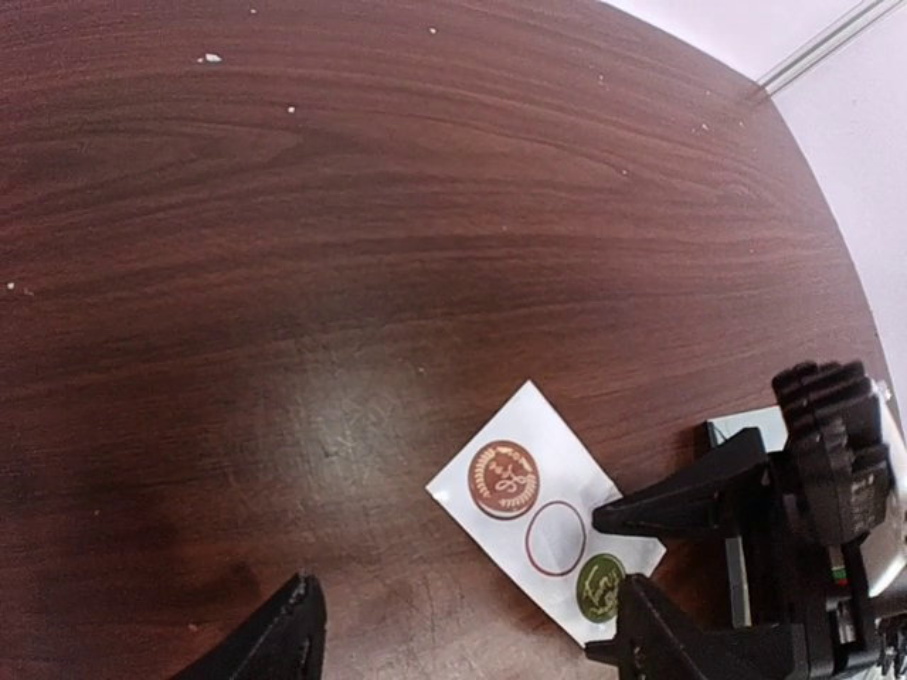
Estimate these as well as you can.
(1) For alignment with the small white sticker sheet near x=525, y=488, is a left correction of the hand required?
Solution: No
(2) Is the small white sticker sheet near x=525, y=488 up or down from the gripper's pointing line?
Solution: It's down in the gripper's frame.
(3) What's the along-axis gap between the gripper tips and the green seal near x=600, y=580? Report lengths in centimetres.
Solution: 7.2 centimetres ahead.
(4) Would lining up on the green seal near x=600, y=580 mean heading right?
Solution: Yes
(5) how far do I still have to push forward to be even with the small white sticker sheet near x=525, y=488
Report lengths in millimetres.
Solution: 89 millimetres or so.
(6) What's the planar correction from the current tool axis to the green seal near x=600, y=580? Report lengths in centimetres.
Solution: Move 5.9 centimetres to the right and 8.7 centimetres down.
